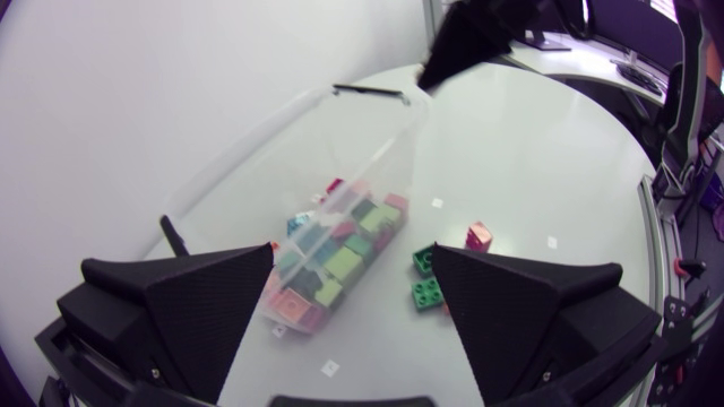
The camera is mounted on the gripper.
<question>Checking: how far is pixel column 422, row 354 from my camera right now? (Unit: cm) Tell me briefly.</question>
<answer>Roughly 23 centimeters.</answer>
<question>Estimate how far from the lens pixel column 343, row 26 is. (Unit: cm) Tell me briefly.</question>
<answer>The camera is 73 centimeters from pixel column 343, row 26.</answer>
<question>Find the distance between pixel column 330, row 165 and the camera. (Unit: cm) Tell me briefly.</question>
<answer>Estimated at 42 centimeters.</answer>
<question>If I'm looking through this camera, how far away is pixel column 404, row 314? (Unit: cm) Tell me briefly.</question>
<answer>27 centimeters.</answer>
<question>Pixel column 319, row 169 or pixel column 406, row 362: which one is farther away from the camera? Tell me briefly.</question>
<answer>Pixel column 319, row 169, by depth.</answer>
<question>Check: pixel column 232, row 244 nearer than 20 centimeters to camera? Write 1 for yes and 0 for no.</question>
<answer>0</answer>
